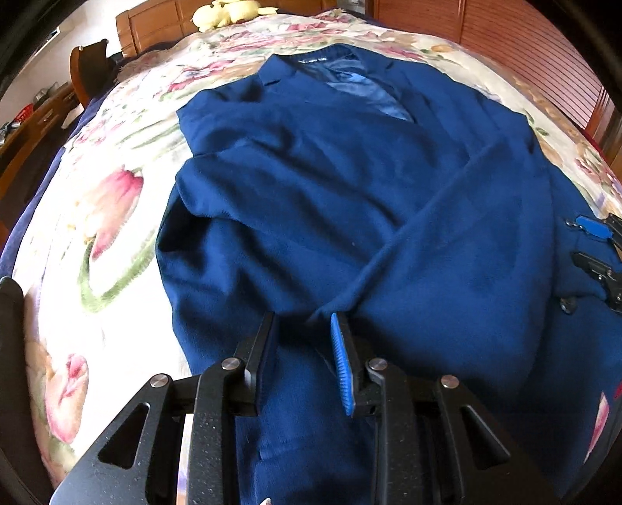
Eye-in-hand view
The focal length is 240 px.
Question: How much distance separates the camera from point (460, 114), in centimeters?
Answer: approx. 21.4 cm

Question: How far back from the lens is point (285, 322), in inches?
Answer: approx. 4.5 in

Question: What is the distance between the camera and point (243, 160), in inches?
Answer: approx. 5.8 in

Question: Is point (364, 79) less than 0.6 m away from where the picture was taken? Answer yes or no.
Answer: yes

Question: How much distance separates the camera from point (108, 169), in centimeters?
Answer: approx. 21.6 cm

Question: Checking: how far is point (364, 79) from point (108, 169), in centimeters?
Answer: approx. 35.5 cm

